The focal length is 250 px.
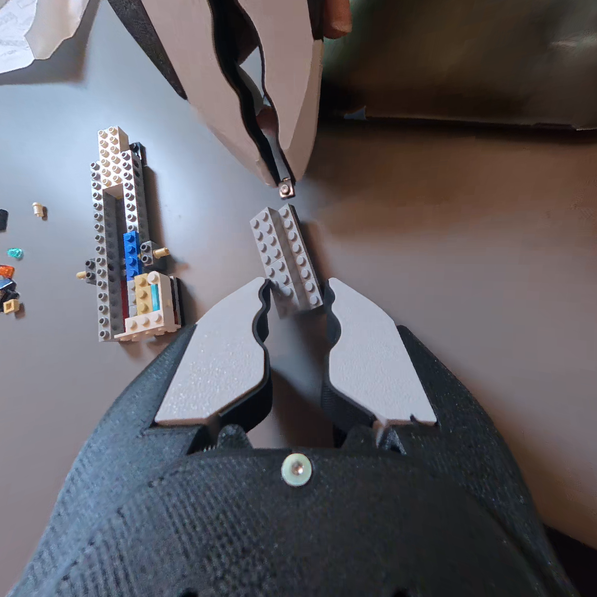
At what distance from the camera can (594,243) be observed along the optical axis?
0.429ft

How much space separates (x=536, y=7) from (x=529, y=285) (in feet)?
0.53

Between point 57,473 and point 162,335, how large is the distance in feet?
0.34

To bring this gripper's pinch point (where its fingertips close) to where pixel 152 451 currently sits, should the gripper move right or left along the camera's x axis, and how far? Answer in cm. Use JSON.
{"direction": "left", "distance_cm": 3.2}

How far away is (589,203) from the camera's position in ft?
0.44

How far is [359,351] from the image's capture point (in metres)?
0.08

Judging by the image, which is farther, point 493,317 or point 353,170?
point 353,170

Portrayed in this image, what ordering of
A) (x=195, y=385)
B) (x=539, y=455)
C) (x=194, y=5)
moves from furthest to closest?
(x=539, y=455) → (x=194, y=5) → (x=195, y=385)

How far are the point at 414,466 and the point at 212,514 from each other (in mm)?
39

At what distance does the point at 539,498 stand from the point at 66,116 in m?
0.40

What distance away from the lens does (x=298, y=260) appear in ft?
0.47

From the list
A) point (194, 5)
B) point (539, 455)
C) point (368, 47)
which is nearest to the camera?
point (194, 5)

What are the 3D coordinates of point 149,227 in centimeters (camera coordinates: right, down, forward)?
(-10.5, -5.0, 17.7)

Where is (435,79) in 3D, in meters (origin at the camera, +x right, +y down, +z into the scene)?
(0.082, -0.131, 0.150)

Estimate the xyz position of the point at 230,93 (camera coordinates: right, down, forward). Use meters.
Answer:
(-0.030, -0.092, 0.112)

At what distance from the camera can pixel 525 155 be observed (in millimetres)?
145

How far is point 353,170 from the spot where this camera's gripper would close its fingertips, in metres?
0.08

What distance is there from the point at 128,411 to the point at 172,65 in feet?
0.46

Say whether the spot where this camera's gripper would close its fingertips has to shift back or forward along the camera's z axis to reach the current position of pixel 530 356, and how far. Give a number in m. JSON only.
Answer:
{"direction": "back", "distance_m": 0.018}

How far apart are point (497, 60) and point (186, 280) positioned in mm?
228

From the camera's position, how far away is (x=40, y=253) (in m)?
0.19

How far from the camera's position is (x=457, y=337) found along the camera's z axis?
13.4 centimetres

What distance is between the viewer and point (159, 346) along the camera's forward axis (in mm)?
160

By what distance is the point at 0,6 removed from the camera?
242 mm

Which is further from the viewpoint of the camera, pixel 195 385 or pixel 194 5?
pixel 194 5

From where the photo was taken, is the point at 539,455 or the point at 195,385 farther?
the point at 539,455

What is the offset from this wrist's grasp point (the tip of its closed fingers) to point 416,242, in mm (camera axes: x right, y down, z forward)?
(69, -24, 2)
